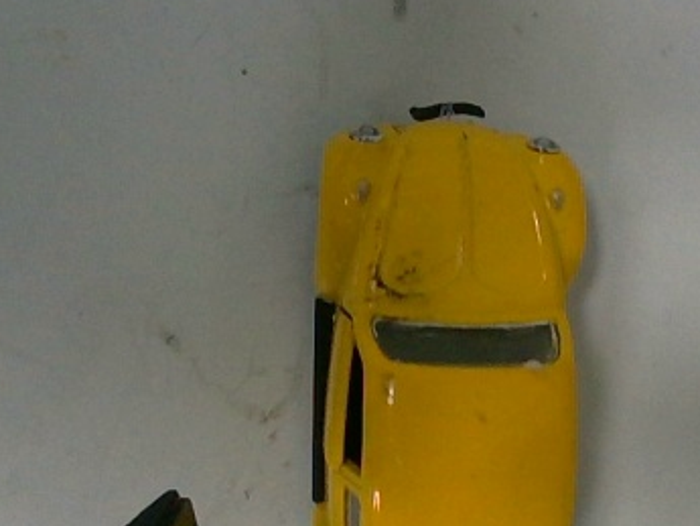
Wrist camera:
Q1. From the camera, how far is the spot at pixel (646, 126) (inches)? Format: JSON
A1. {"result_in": 6.5}

Q2. What's the depth of the spot at pixel (246, 167) in this frame (inches)? Format: JSON
A2. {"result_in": 6.0}

Q3. Which one is more distant from the lens: the spot at pixel (597, 35) or the spot at pixel (443, 512)? Format: JSON
A3. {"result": "spot at pixel (597, 35)"}

